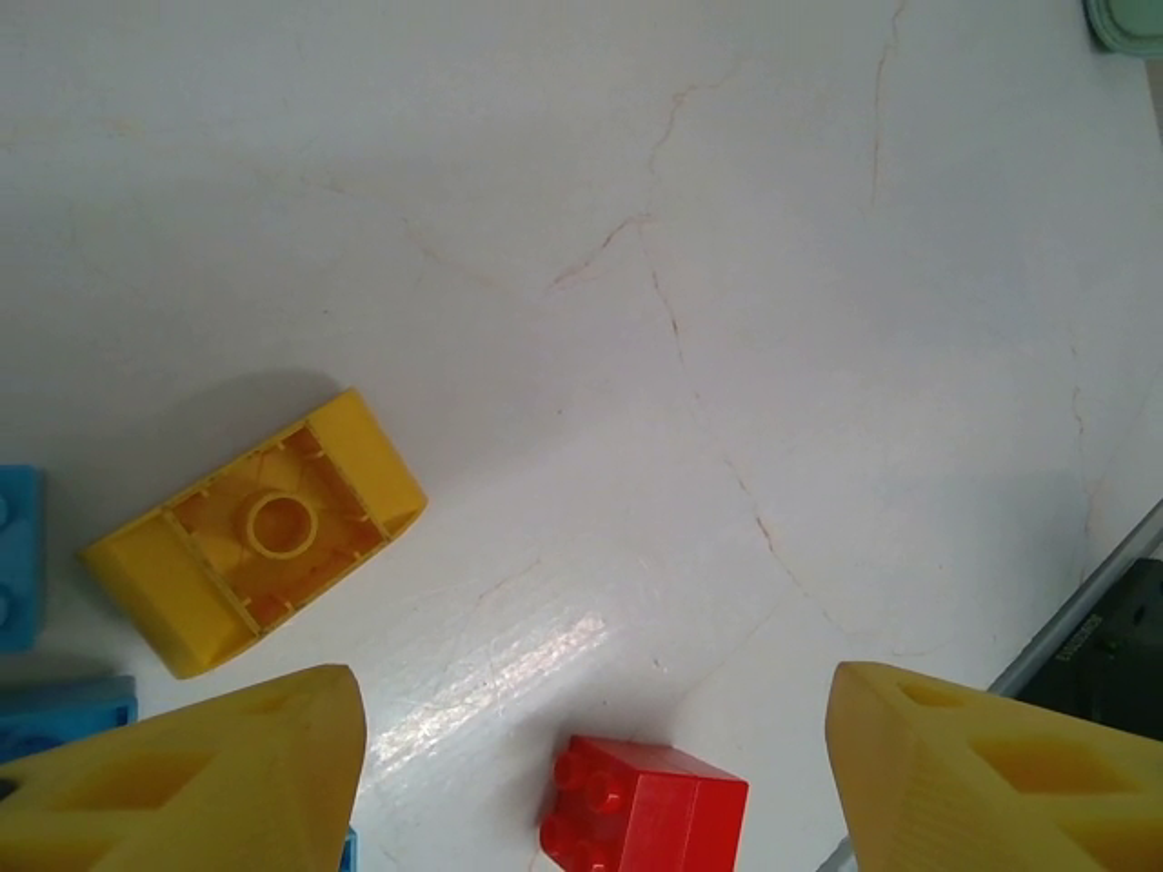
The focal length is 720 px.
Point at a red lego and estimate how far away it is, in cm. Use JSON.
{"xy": [642, 809], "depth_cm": 17.1}
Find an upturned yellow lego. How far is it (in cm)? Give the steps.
Location: (255, 554)
Edge pixels: (218, 467), (302, 607)
Apparent size = sqrt((302 - 218)^2 + (607 - 467)^2) = 163 px
Actual size ≈ 3.2 cm
Distance = focal length * actual size / apparent size = 720 * 3.2 / 163 = 14.1 cm
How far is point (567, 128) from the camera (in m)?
0.210
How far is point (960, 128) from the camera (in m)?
0.328
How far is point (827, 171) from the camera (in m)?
0.274
